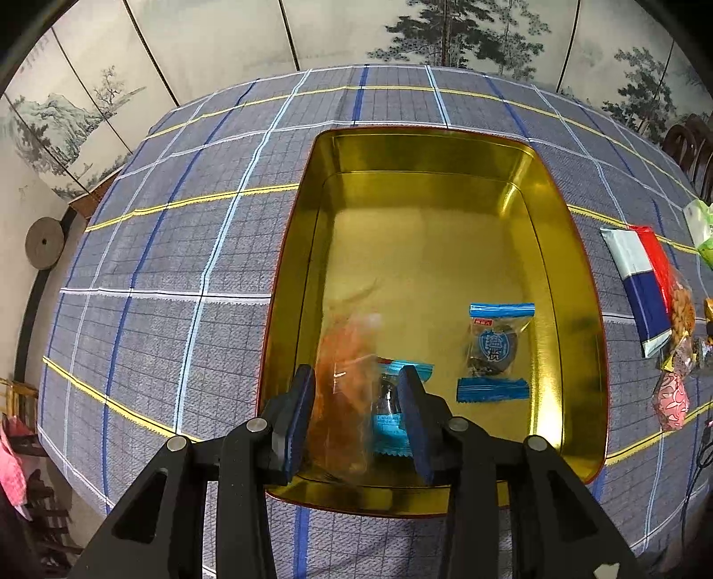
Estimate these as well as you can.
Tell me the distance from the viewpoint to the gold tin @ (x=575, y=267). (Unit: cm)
Roughly 12.9cm from the viewpoint.
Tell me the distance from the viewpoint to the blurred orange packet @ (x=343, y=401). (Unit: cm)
Roughly 11.9cm from the viewpoint.
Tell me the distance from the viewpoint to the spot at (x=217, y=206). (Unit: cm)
Roughly 23.0cm from the viewpoint.
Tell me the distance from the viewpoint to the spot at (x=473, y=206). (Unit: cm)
Roughly 19.8cm from the viewpoint.
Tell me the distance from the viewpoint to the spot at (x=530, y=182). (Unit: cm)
Roughly 17.4cm from the viewpoint.
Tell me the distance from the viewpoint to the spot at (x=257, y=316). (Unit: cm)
Roughly 17.9cm from the viewpoint.
